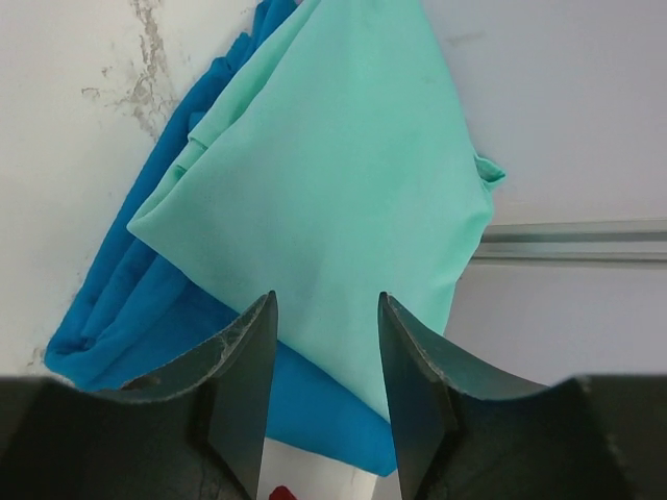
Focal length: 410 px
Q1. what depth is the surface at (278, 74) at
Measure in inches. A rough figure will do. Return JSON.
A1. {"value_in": 7}

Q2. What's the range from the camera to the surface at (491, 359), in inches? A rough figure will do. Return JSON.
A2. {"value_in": 14}

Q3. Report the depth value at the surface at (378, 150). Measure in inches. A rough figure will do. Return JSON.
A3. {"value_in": 9}

